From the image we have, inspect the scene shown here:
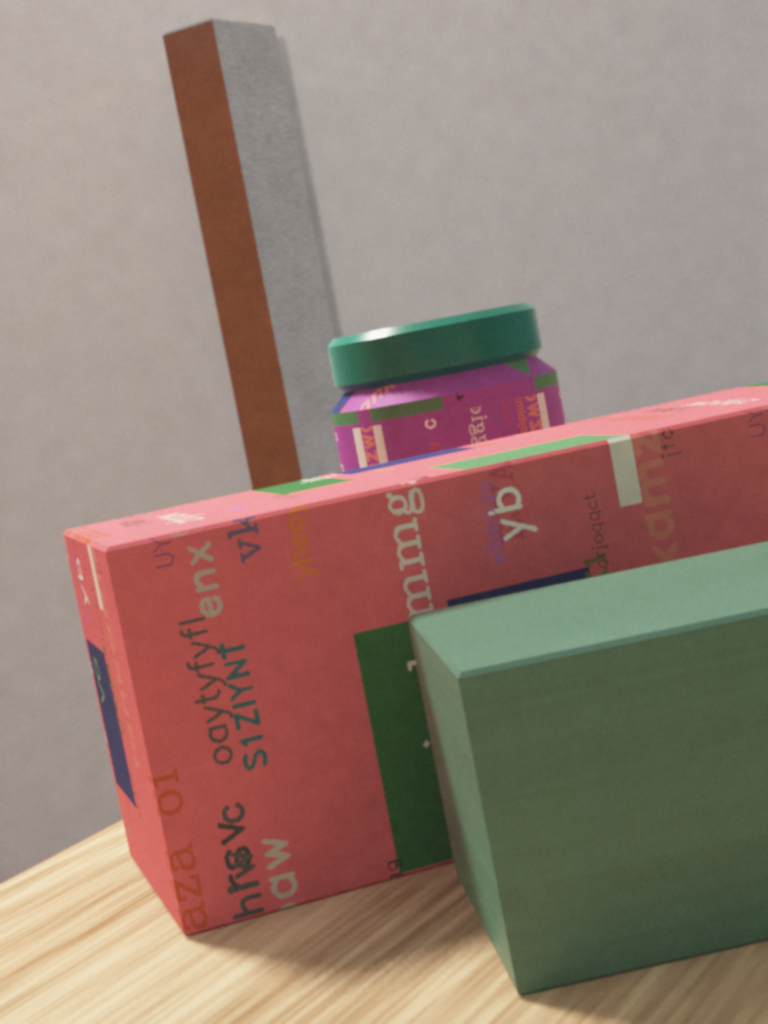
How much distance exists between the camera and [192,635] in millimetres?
322

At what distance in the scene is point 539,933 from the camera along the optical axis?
26.4cm

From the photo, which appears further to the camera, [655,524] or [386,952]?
[655,524]

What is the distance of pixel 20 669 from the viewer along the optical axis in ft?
9.226

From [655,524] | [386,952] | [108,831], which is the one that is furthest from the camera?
[108,831]

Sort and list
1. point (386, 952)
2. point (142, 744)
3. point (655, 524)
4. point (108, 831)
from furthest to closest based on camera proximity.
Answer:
point (108, 831) > point (655, 524) > point (142, 744) > point (386, 952)

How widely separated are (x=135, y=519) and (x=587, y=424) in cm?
10.2

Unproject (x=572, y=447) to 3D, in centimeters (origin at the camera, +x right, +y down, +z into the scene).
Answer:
(3.6, -1.2, 34.2)

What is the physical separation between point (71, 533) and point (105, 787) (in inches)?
100.15

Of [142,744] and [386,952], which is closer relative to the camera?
[386,952]

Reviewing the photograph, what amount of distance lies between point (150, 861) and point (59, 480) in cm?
250.2

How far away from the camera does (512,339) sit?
480 millimetres

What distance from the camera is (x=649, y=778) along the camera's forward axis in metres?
0.264

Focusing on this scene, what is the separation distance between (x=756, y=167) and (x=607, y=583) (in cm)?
280.6

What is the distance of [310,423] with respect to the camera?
8.836 feet

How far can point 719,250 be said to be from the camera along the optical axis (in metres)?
2.993

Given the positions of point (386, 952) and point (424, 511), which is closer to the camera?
point (386, 952)

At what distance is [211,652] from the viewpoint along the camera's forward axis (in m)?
0.323

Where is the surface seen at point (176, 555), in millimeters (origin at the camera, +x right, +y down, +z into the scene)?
(-37, 8, 321)

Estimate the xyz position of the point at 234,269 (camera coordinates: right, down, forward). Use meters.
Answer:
(-0.221, -0.358, 2.650)

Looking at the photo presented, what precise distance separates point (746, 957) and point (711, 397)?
0.172 meters

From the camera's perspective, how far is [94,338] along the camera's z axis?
2805 millimetres
